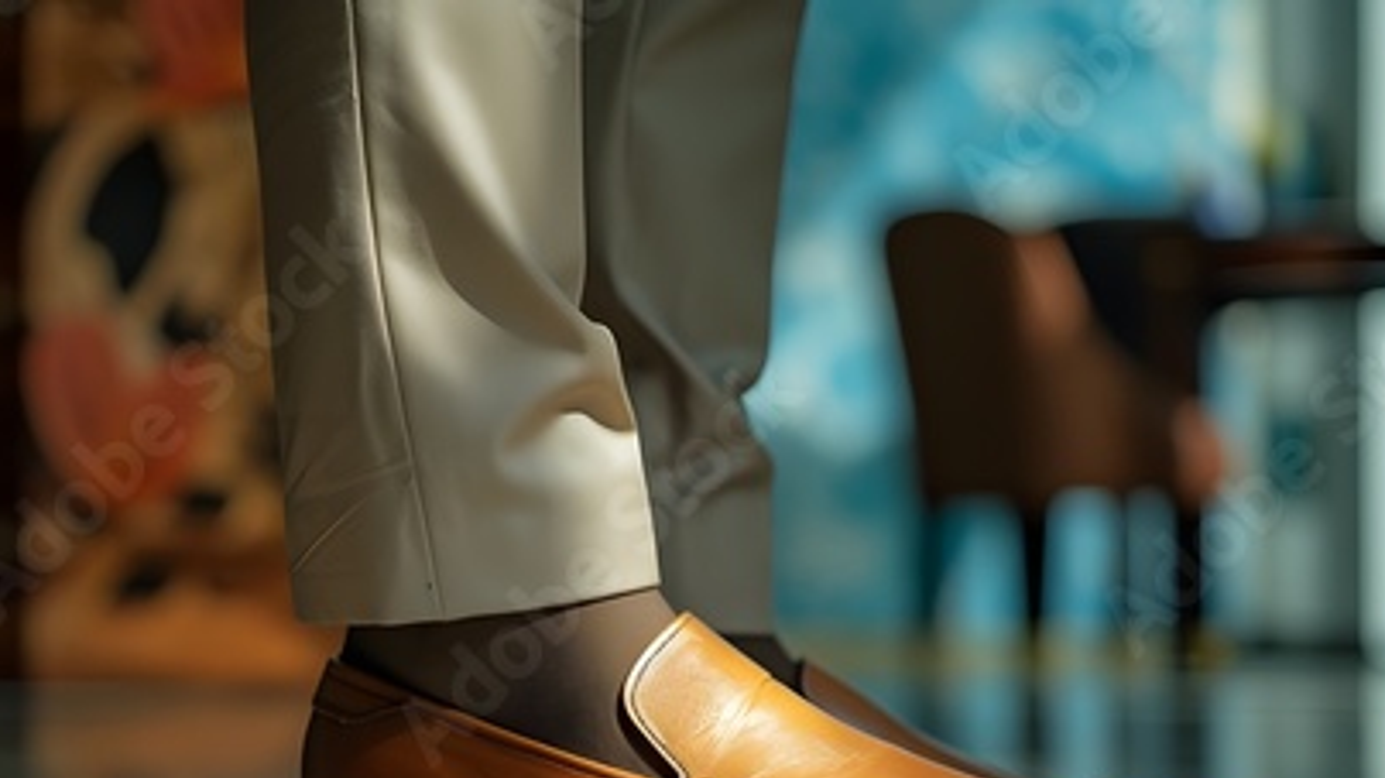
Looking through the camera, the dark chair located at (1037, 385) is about 442.3 cm away.
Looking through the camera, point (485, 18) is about 123.4 cm away.
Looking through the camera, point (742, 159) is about 148.6 cm away.
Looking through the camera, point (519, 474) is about 123.6 cm away.
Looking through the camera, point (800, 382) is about 571.1 cm away.
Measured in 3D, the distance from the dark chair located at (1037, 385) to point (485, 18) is 323.1 cm.
